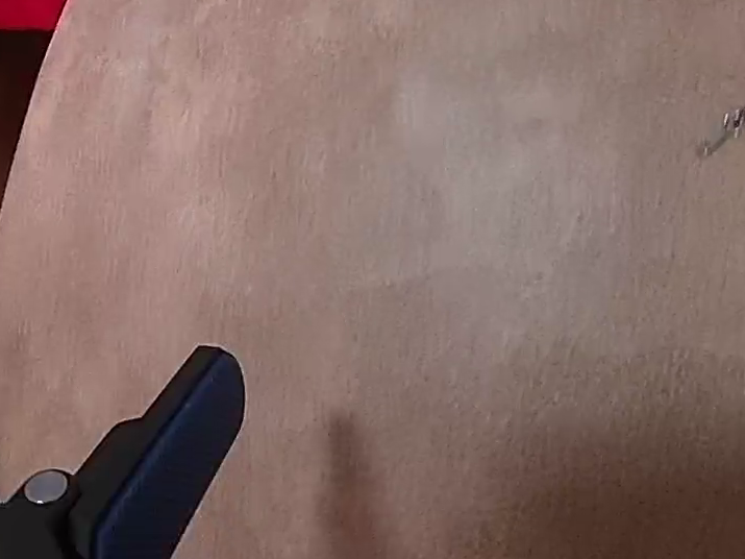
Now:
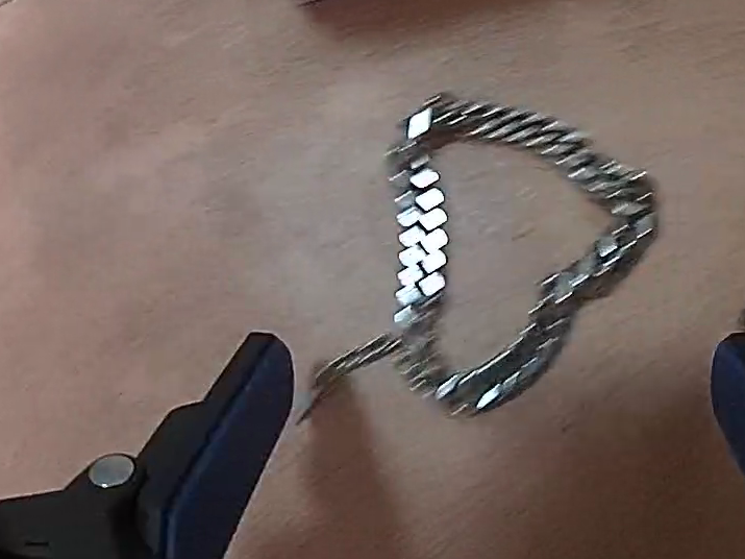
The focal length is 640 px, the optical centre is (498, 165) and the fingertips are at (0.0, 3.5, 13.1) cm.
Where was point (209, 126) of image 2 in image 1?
out of view
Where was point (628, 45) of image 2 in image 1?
out of view
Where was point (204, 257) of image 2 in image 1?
[632, 7]
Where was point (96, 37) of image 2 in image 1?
out of view
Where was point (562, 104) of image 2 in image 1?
out of view
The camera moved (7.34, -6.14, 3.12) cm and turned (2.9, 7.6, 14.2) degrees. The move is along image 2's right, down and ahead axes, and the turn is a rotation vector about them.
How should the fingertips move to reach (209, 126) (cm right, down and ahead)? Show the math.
Same point in image 1: out of view, so can't triangulate
Estimated depth ≈ 15.2 cm
Right of the camera ≈ -7.4 cm
Down from the camera ≈ -1.0 cm
Offset = (right, down, depth) - fingertips = (-7.4, -1.0, 15.2) - (0.0, 3.5, 13.1) = (-7.4, -4.5, 2.1) cm
Between the fingers? no
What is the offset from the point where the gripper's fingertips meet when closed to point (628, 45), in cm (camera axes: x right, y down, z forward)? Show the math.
Same point in image 1: out of view, so can't triangulate
Estimated depth ≈ 14.9 cm
Right of the camera = (x - centre x) · depth / focal length = (628 - 498) · 14.9 / 640 = 3.0 cm
Down from the camera = (y - centre y) · depth / focal length = (45 - 165) · 14.9 / 640 = -2.8 cm
Offset = (right, down, depth) - fingertips = (3.0, -2.8, 14.9) - (0.0, 3.5, 13.1) = (3.0, -6.3, 1.8) cm
Between the fingers? no
